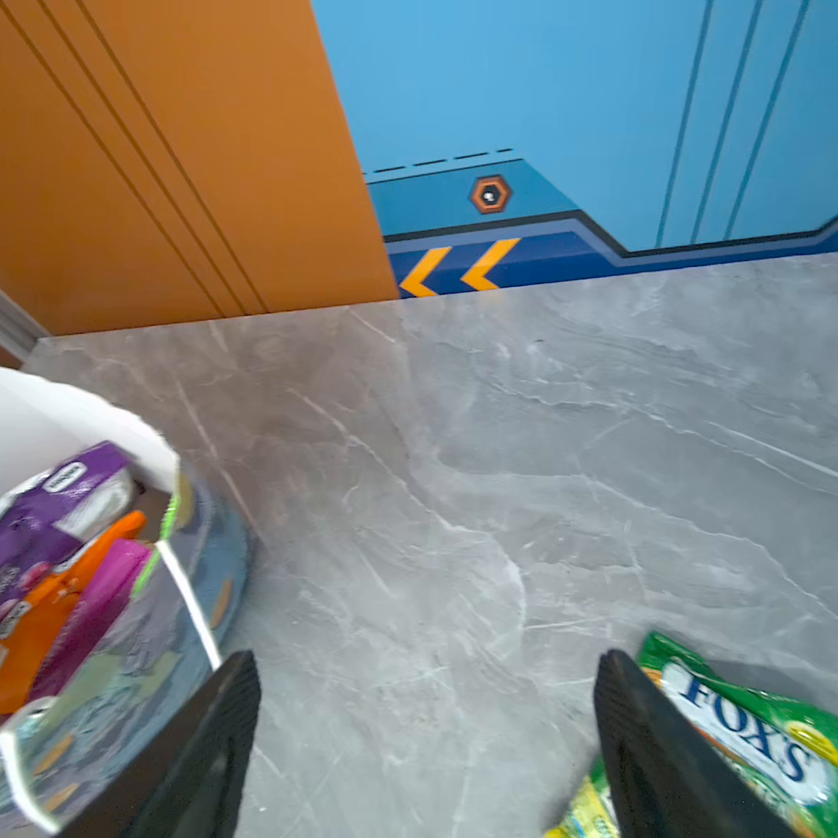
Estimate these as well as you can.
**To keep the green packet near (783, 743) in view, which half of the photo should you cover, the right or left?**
Left.

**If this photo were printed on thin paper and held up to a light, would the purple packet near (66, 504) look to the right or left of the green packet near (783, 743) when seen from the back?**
Right.

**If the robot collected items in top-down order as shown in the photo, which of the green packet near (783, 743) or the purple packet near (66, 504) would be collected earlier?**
The purple packet.

